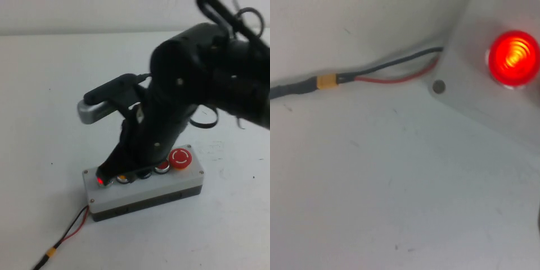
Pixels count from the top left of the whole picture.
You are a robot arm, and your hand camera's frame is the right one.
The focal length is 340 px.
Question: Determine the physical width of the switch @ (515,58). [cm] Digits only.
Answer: 2.8

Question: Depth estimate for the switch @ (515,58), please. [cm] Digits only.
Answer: 17.9

